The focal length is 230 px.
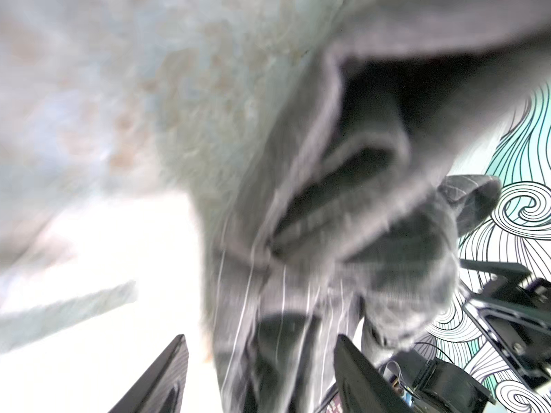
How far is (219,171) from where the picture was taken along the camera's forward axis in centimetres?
10.1

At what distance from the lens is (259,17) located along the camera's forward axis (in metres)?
0.091

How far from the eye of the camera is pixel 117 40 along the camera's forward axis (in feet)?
0.214

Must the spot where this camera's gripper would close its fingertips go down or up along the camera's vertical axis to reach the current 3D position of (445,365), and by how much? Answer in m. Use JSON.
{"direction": "down", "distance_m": 0.227}

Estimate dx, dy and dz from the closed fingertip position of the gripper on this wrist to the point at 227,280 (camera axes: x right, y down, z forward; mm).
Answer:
(-19, -16, 28)

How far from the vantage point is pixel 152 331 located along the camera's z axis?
10.4 centimetres

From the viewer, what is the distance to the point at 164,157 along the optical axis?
8.4 centimetres

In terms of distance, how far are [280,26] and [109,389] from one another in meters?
0.167

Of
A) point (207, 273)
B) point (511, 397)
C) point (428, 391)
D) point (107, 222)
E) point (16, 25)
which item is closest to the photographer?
point (16, 25)

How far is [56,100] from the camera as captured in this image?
0.198 ft

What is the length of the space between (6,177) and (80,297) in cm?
4.4

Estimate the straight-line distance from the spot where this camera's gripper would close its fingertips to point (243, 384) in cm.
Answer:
8.8

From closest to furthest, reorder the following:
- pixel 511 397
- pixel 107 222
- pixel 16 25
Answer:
pixel 16 25 < pixel 107 222 < pixel 511 397

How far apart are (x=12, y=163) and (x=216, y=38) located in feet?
0.235

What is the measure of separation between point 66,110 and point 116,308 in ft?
0.229

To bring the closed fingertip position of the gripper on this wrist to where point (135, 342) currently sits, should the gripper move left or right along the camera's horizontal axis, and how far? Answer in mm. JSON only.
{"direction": "left", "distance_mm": 57}

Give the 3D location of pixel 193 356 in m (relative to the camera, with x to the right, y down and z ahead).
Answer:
(-0.047, 0.080, 0.127)

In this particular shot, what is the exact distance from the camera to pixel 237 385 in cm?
15.2

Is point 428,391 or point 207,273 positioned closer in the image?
point 207,273

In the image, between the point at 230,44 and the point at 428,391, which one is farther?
the point at 428,391

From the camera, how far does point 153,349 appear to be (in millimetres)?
108

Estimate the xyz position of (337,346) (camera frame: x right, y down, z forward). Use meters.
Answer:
(0.023, 0.050, 0.089)

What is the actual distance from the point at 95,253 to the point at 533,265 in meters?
0.839

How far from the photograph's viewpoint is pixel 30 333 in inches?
2.85

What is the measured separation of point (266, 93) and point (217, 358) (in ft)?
0.468

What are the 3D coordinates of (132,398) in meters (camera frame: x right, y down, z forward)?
(-0.039, 0.048, 0.059)

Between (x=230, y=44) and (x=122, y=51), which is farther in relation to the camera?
(x=230, y=44)
